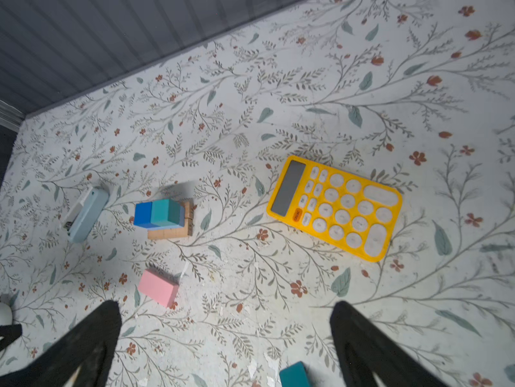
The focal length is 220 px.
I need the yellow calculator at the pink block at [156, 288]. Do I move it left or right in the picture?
left
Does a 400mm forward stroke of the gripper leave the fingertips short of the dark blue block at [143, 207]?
nope
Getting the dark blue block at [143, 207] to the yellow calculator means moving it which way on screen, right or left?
right
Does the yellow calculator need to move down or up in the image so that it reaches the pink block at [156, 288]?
down
